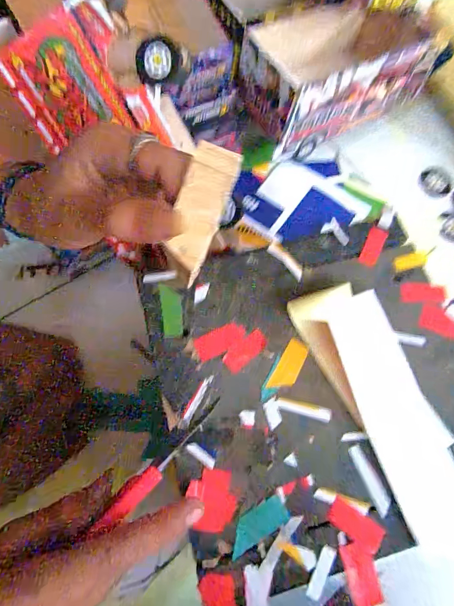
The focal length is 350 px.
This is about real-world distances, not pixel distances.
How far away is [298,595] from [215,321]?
0.356 meters

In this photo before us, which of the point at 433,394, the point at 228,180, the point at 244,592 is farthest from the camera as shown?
the point at 433,394

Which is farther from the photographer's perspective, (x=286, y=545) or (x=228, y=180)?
(x=286, y=545)

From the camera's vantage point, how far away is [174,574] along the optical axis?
1.517ft

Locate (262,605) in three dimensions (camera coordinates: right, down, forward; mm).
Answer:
(24, 215, 272)

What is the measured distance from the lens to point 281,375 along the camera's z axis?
12.57 inches

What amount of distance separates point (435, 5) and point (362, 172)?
0.287 metres

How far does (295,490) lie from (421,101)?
0.659 m

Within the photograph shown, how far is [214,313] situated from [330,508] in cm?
18.1

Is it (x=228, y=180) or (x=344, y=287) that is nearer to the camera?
(x=228, y=180)

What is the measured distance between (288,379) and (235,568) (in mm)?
144

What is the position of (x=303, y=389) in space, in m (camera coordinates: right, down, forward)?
(0.066, 0.074, 0.316)

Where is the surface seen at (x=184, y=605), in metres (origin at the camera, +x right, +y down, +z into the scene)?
(-0.051, 0.355, 0.444)

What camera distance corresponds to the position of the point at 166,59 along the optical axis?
1.175 ft

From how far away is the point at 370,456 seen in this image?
30.6 cm

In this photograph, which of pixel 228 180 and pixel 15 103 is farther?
pixel 15 103

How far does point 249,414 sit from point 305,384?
0.056 meters

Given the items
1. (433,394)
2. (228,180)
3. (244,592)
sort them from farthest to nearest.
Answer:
(433,394), (244,592), (228,180)

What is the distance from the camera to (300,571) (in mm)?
284

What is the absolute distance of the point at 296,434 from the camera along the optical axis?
307mm

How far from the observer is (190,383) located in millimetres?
315

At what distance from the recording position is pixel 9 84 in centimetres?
34.1

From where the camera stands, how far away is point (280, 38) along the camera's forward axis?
53.1 cm
